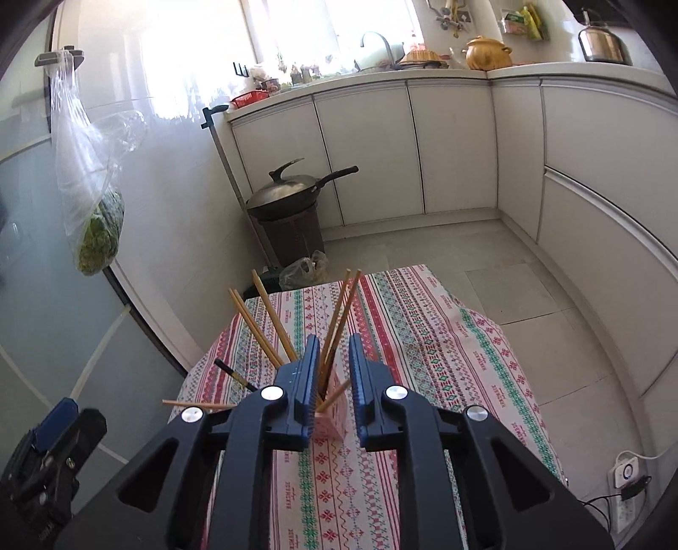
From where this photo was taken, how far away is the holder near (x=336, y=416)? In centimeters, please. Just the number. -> 28.9
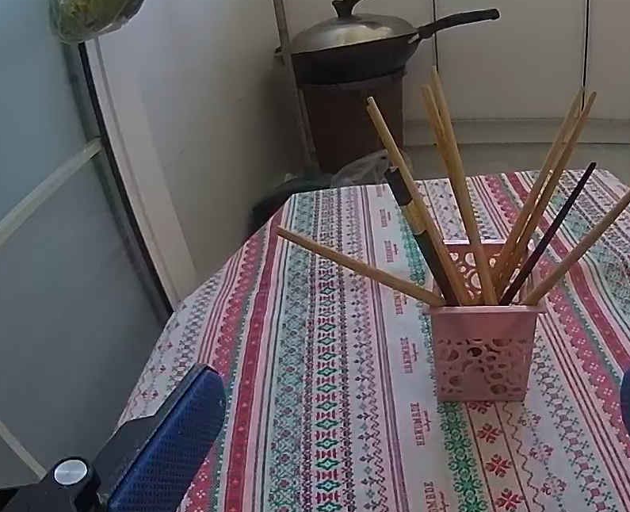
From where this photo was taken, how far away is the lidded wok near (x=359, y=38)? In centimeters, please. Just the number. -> 91.5
